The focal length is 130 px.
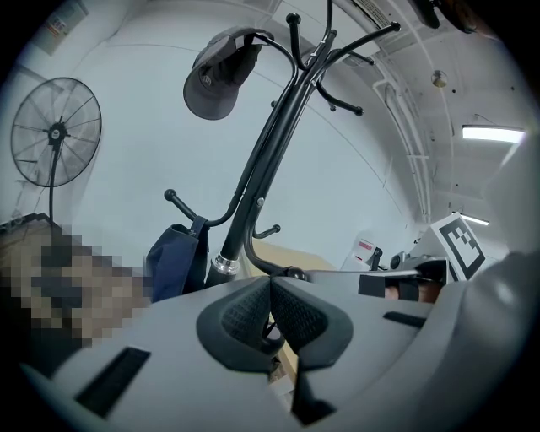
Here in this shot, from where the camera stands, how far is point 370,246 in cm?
156.4

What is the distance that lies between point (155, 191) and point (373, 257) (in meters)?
3.269

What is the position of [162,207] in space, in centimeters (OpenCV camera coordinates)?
(-83.7, -5.4, 82.3)

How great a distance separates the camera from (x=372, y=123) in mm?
1373

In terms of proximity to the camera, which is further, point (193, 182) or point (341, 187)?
point (341, 187)

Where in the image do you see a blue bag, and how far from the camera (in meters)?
(173, 252), 0.177 meters

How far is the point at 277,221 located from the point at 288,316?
44.30 inches

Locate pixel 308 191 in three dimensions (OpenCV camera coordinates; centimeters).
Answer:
(38.8, -23.2, 124.6)

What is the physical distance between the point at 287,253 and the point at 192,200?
0.953m

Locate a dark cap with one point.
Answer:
(222, 72)

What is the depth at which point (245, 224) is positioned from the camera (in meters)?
0.194

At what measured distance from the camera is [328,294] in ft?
0.233

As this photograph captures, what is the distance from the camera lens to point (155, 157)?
2.353 ft

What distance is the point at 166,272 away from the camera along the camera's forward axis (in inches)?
6.45

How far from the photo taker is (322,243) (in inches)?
58.50

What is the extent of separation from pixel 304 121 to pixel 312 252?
143.4 centimetres

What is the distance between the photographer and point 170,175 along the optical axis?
796 millimetres

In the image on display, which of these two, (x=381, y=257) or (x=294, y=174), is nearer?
(x=294, y=174)

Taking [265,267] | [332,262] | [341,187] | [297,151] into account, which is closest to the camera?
[265,267]
